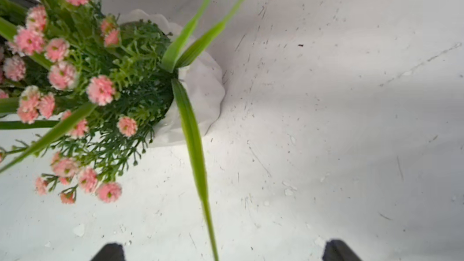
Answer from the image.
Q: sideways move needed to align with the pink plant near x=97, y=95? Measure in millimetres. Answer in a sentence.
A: To line the gripper up with the pink plant near x=97, y=95, it needs to move 51 millimetres left.
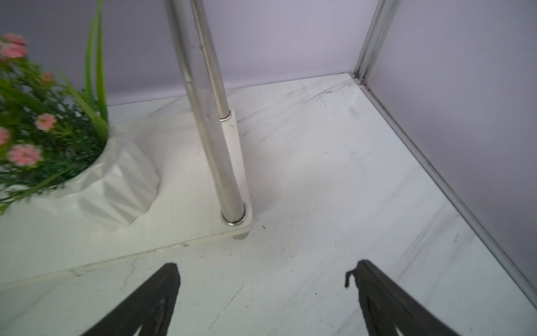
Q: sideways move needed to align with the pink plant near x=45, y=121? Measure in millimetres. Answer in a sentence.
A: To line the gripper up with the pink plant near x=45, y=121, it needs to move 141 millimetres left.
